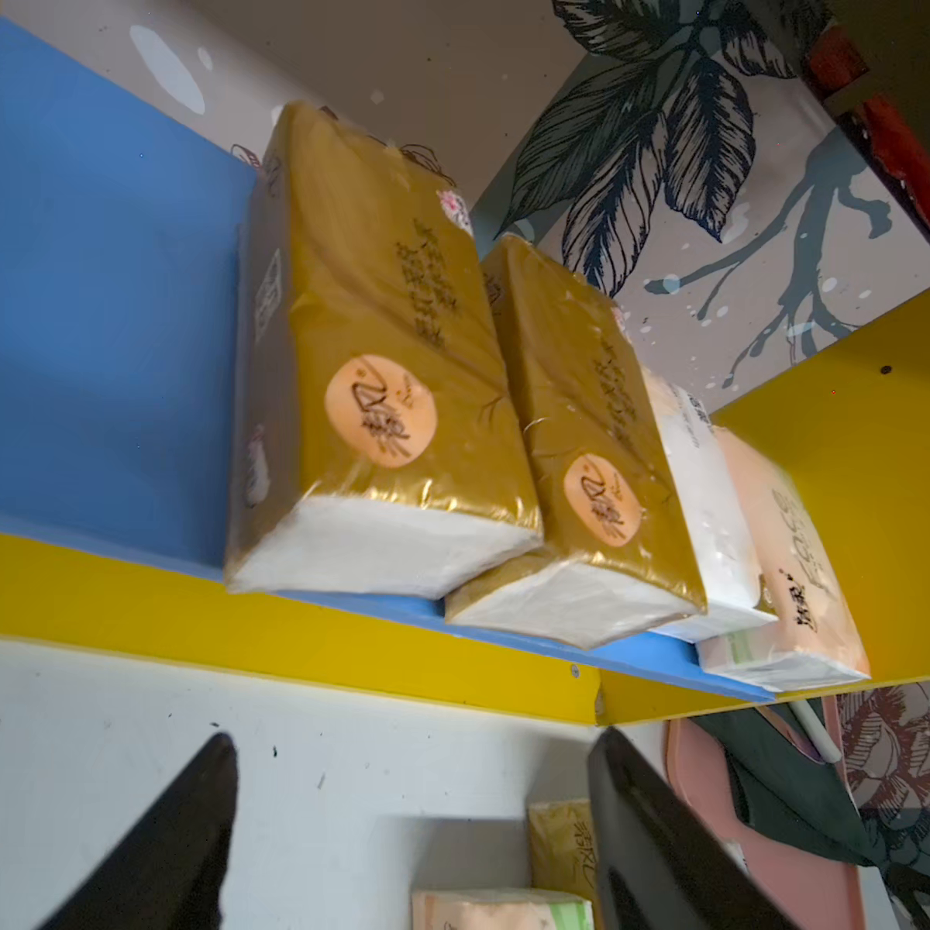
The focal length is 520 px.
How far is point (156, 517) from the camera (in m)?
0.170
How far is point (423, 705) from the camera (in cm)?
35.0
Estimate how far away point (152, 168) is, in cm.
23.3
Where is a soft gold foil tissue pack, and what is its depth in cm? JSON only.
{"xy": [609, 579], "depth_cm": 17.5}
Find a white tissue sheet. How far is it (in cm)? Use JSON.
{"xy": [697, 463], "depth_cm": 27.4}
